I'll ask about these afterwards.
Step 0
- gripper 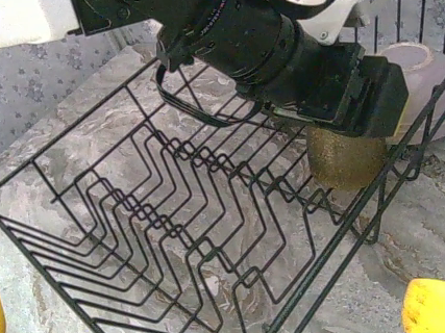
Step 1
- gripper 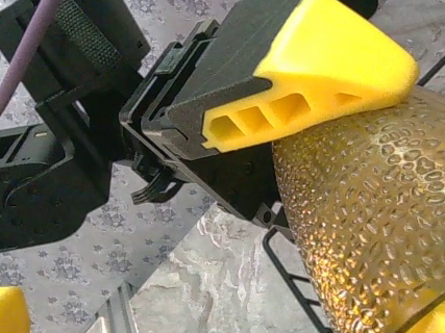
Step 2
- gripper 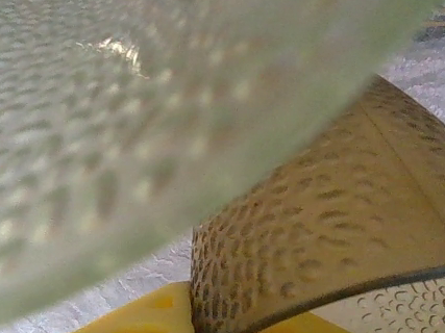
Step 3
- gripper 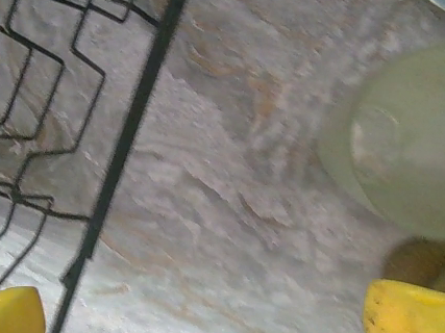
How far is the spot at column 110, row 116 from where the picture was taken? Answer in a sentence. In this image, the depth of the spot at column 110, row 116 is roughly 28.2cm.
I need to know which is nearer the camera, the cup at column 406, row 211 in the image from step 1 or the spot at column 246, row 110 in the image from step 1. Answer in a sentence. Comparing the cup at column 406, row 211 in the image from step 1 with the spot at column 246, row 110 in the image from step 1, the nearer to the camera is the cup at column 406, row 211 in the image from step 1.
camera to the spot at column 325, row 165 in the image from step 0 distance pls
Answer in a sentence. The distance between the camera and the spot at column 325, row 165 in the image from step 0 comes out to 35.7cm.
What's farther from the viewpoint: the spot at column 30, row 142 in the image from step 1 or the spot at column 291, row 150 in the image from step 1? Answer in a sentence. Seen from the camera, of the spot at column 30, row 142 in the image from step 1 and the spot at column 291, row 150 in the image from step 1 the further one is the spot at column 30, row 142 in the image from step 1.
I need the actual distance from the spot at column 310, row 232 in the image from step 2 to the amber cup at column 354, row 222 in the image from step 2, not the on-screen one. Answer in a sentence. The real-world distance between the spot at column 310, row 232 in the image from step 2 and the amber cup at column 354, row 222 in the image from step 2 is approximately 0.6cm.
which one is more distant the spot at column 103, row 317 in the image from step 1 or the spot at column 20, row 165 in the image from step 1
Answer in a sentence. When the spot at column 103, row 317 in the image from step 1 and the spot at column 20, row 165 in the image from step 1 are compared by camera distance, the farther is the spot at column 103, row 317 in the image from step 1.
